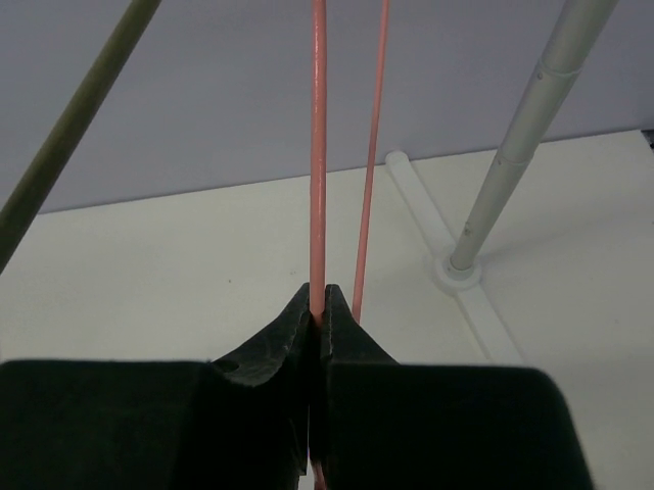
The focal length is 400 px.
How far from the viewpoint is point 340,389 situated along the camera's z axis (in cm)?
3.2

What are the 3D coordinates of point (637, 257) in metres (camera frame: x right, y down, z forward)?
(0.382, 0.020, 0.504)

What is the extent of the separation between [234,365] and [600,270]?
0.552 meters

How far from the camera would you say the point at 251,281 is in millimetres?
523

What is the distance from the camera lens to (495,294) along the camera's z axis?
49.5cm

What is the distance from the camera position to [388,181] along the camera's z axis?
57.3 centimetres

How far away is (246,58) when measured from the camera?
1.350 ft

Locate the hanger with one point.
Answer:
[319,153]

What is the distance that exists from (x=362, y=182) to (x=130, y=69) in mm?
314

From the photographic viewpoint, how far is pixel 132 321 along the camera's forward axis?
51.0cm

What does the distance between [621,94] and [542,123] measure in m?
0.395

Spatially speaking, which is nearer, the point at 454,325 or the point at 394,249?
the point at 454,325

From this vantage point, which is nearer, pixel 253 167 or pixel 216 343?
pixel 216 343

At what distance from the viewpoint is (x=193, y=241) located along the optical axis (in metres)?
0.552

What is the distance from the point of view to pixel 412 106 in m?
0.493

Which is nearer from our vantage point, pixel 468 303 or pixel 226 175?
pixel 468 303

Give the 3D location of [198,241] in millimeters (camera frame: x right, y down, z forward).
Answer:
(-189, -1, 552)

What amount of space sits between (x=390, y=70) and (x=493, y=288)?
0.287 m
